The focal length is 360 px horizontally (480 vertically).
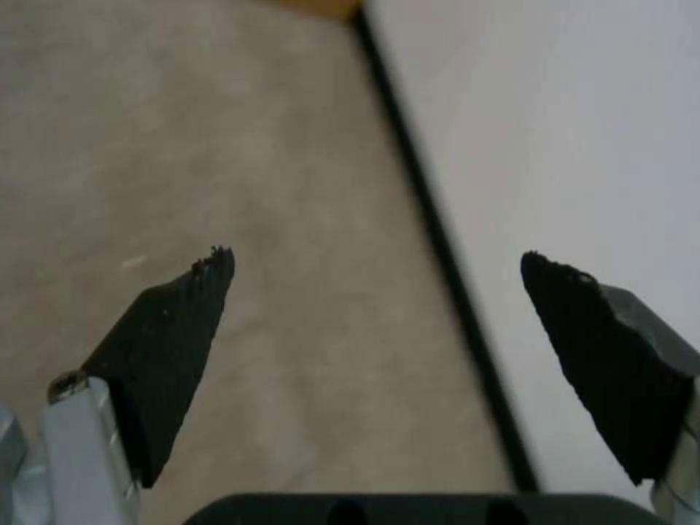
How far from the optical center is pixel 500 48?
0.537 metres

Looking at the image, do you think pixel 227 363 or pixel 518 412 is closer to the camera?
pixel 227 363

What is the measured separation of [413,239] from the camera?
62.6 cm

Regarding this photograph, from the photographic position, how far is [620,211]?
1.562ft

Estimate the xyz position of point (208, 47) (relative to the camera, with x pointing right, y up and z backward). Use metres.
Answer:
(-0.176, 0.202, -0.439)

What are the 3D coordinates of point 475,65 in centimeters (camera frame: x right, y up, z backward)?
(19.9, 23.7, -56.3)

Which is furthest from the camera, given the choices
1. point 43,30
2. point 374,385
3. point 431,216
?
point 431,216

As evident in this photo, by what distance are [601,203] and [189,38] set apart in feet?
1.841

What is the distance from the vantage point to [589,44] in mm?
469

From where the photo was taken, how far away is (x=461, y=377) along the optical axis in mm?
616

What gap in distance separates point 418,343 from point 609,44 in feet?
1.298

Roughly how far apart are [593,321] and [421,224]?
57.7cm

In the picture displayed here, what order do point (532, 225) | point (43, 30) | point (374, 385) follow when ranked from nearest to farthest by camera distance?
point (43, 30)
point (374, 385)
point (532, 225)

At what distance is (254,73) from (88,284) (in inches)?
11.56

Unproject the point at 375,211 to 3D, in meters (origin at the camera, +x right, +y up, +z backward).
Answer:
(0.040, 0.064, -0.573)

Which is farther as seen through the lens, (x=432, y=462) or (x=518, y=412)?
(x=518, y=412)

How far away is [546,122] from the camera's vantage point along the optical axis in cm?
51.4

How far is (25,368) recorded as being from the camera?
25.1cm

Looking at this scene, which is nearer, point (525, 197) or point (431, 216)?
point (525, 197)

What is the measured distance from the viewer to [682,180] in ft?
1.421

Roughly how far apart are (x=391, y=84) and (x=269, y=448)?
51.6 cm

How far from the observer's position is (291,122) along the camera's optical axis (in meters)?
0.502

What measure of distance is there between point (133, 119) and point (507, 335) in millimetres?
576
